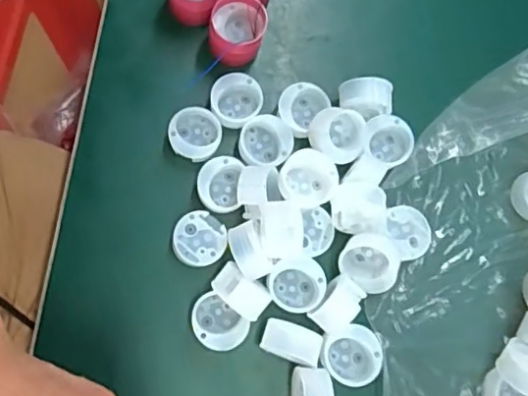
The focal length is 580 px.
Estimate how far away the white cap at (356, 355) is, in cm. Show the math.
Opposite edges: (353, 323), (353, 388)
Actual size ≈ 3.1 cm
Size in pixels = 388 − 323 = 65 px
Depth = focal length × actual size / size in pixels = 580 × 3.1 / 65 = 27.7 cm
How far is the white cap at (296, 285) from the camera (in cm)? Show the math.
Opposite edges: (266, 284), (327, 285)
Actual size ≈ 2.9 cm
Size in pixels = √((327 − 266)² + (285 − 284)²) = 61 px
Depth = focal length × actual size / size in pixels = 580 × 2.9 / 61 = 27.6 cm
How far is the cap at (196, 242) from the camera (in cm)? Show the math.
Opposite edges: (200, 210), (200, 268)
Actual size ≈ 2.9 cm
Size in pixels = 268 − 210 = 58 px
Depth = focal length × actual size / size in pixels = 580 × 2.9 / 58 = 29.0 cm
